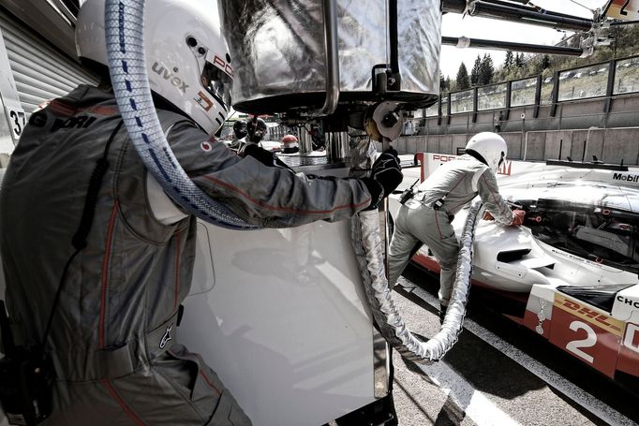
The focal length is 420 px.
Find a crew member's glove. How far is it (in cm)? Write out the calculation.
Position in the image: (383, 178)
Opposite edges: (370, 209), (395, 151)
Apparent span = √((395 - 370)² + (209 - 151)²) = 63 px
Real span ≈ 17.3 cm
Distance from the camera = focal length · real span / apparent span = 420 · 17.3 / 63 = 115.3 cm
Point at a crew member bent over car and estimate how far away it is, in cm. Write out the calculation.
Position in the image: (445, 205)
Opposite edges: (391, 286), (499, 136)
Apparent span = √((499 - 391)² + (286 - 136)²) = 185 px
Real span ≈ 112.8 cm
Distance from the camera = focal length · real span / apparent span = 420 · 112.8 / 185 = 256.1 cm
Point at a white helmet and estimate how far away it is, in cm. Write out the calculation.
Position in the image: (489, 148)
Opposite edges: (473, 136), (504, 159)
Apparent span = √((504 - 473)² + (159 - 136)²) = 39 px
Real span ≈ 24.7 cm
Distance from the camera = focal length · real span / apparent span = 420 · 24.7 / 39 = 266.0 cm
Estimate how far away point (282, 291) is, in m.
1.220
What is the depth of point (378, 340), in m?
1.399
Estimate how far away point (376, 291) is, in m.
1.328
